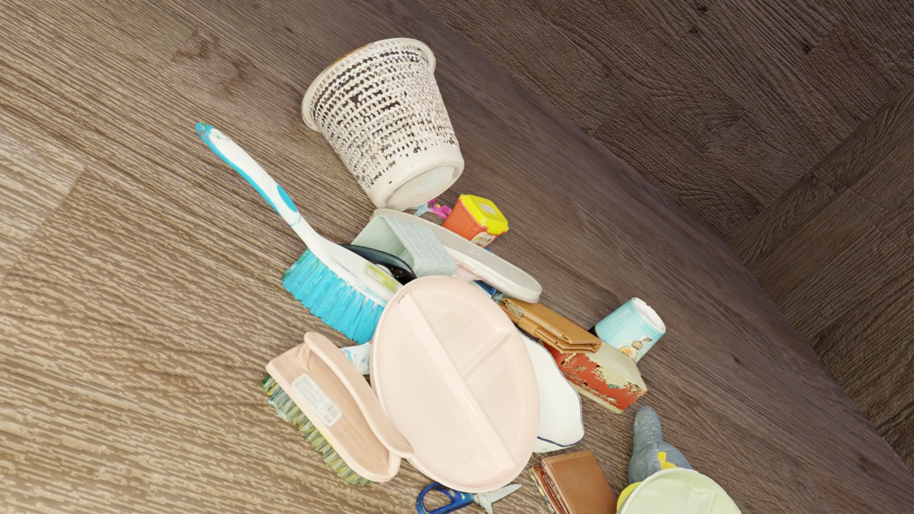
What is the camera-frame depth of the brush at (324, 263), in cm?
69.5
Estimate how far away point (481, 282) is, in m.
1.045
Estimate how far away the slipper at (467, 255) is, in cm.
95.7
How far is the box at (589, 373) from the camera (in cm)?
102.3
